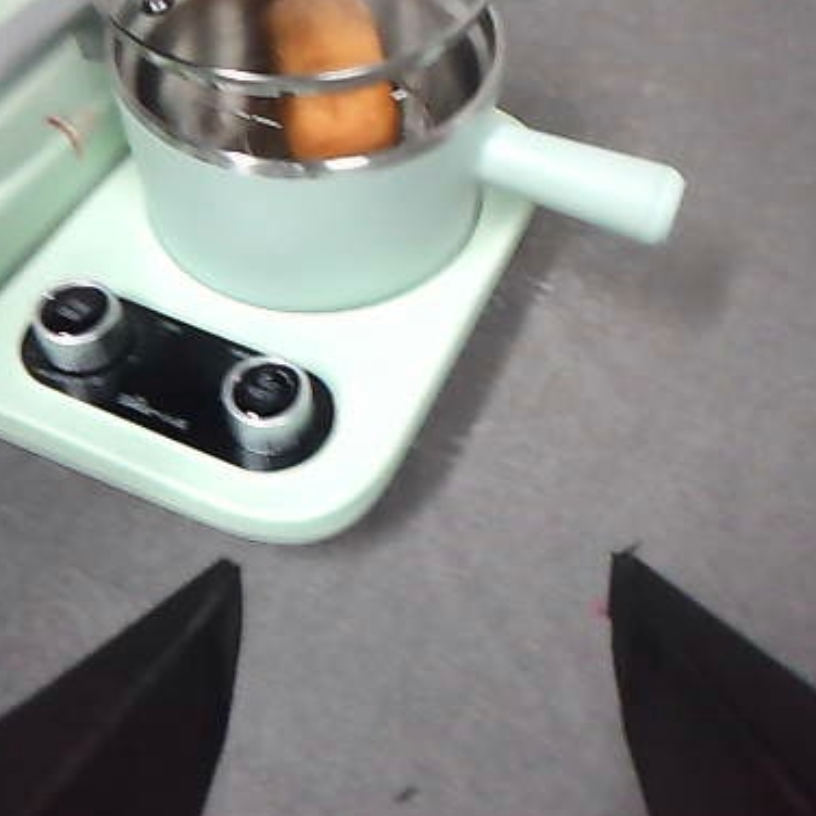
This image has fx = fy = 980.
- Are you pointing at the orange-brown potato at <330, 64> closely enough that the miss is under 0.03 m?
= no
- How far laterally do the gripper fingers have to travel to be aligned with the steamer at <307, 196>? Give it in metres.
= 0.043 left
- Tell me the along-axis distance from the gripper's tips to the orange-brown potato at <330, 64>. Give it in metres. Digits only.
= 0.295
- Distance from the jaw tips to the steamer at <307, 196> along the approach axis? Give it in metres. Digits only.
= 0.250
